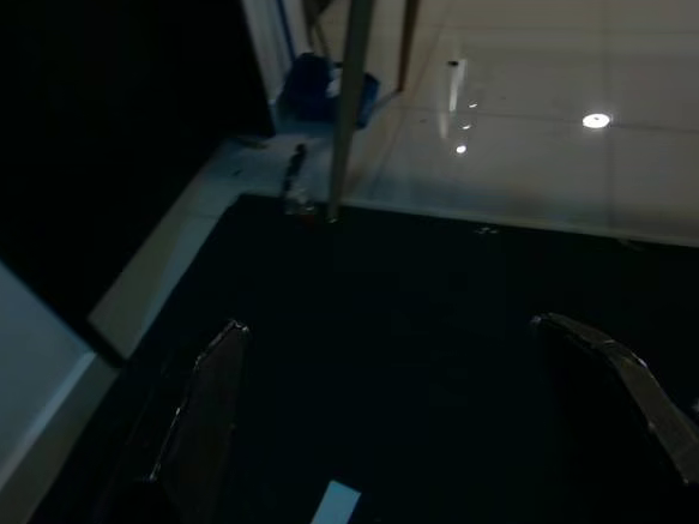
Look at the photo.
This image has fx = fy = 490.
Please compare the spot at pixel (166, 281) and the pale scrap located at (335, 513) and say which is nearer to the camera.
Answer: The pale scrap located at (335, 513) is the nearer one.
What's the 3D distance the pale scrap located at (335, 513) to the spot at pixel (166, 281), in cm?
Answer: About 64.3 cm, straight-line.
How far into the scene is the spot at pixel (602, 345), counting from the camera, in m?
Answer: That's 0.086 m.
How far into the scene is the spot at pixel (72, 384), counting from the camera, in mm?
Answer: 900 mm or so.
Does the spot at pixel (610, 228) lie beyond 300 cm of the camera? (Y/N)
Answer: N
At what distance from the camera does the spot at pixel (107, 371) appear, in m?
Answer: The spot at pixel (107, 371) sits about 0.962 m away.
